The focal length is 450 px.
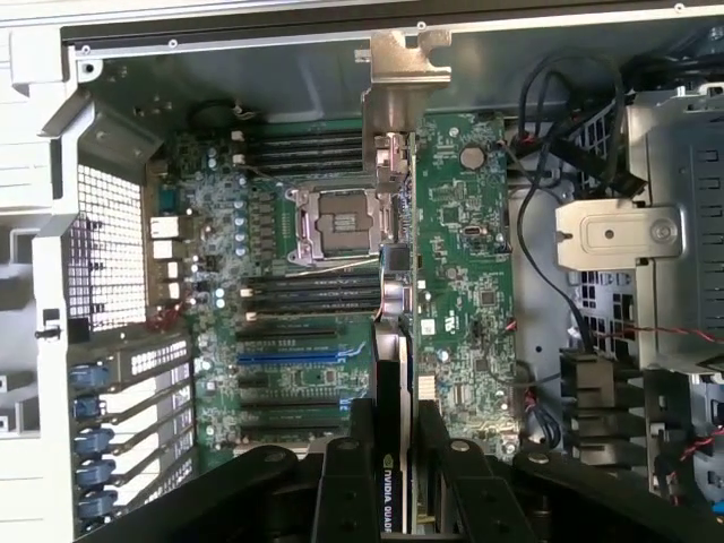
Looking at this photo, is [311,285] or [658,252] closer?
[658,252]

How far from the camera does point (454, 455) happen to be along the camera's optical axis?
0.109 metres

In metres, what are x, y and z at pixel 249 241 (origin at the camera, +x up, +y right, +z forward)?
(0.031, -0.100, 0.394)

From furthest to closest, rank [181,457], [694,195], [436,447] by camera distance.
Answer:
[181,457], [694,195], [436,447]

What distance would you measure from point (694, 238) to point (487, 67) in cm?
18.3

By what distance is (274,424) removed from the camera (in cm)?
39.3

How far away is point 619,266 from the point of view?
30.5 cm

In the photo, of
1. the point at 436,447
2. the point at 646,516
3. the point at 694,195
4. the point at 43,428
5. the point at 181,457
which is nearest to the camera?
the point at 646,516

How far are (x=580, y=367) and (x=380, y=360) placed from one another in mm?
224

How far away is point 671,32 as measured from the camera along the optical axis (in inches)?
10.28

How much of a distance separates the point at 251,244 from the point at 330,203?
0.259 feet

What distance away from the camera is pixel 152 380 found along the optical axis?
0.330m

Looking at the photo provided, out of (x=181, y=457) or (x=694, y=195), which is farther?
(x=181, y=457)

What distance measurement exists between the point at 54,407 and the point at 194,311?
0.155 meters

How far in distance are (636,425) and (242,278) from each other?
325 millimetres

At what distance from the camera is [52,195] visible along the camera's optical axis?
10.45 inches

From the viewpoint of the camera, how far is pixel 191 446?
391 millimetres

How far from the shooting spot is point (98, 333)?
295mm

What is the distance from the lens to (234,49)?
0.818ft

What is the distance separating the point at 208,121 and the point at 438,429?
1.126 feet

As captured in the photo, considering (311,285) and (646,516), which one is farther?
(311,285)

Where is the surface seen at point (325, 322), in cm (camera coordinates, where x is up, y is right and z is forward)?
(-4.1, -3.3, 39.2)

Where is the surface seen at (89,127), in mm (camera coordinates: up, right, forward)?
(90, -164, 266)
